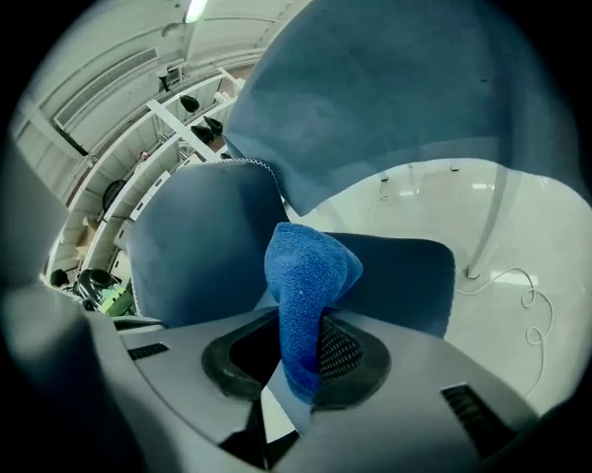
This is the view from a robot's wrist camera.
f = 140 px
### How far is the blue cloth located at 310,278 to the spot at 421,301? Report lengths in centimetres. Just the number.
18.0

### From the camera, how far is the blue cloth located at 310,278? Report lengths in centimetres. Just the number.
8.6

### How far away from the viewer does the spot at 275,241 sit? Report lengths in centimetres. Just the number.
10.8

